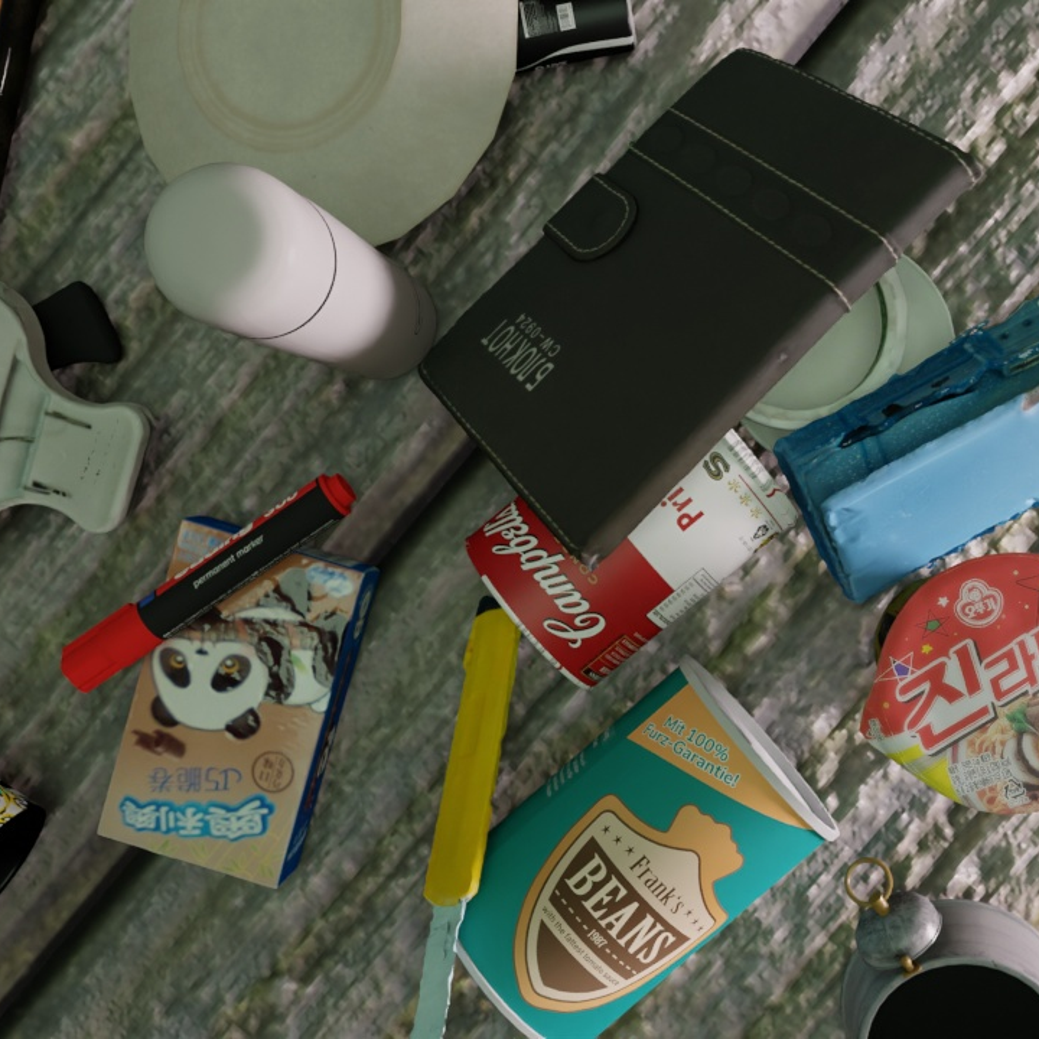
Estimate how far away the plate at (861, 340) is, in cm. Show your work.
Opposite edges: (931, 279), (764, 448)
Real size across the view ≈ 10.6 cm
Size in pixels = √((931 - 764)² + (448 - 279)²) = 238 px
Focal length ≈ 1320 px
Depth = focal length × real size / size in pixels = 1320 × 10.6 / 238 = 58.8 cm
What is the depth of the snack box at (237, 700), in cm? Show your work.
Opposite edges: (303, 552), (211, 869)
Real size across the view ≈ 15.1 cm
Size in pixels = √((303 - 211)² + (869 - 552)²) = 330 px
Depth = focal length × real size / size in pixels = 1320 × 15.1 / 330 = 60.4 cm
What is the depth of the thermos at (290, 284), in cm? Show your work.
Opposite edges: (153, 207), (431, 346)
Real size across the view ≈ 11.8 cm
Size in pixels = √((431 - 153)² + (346 - 207)²) = 311 px
Depth = focal length × real size / size in pixels = 1320 × 11.8 / 311 = 50.1 cm
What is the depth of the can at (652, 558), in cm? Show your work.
Opposite edges: (515, 624), (742, 441)
Real size across the view ≈ 12.6 cm
Size in pixels = √((742 - 515)² + (624 - 441)²) = 292 px
Depth = focal length × real size / size in pixels = 1320 × 12.6 / 292 = 57.0 cm
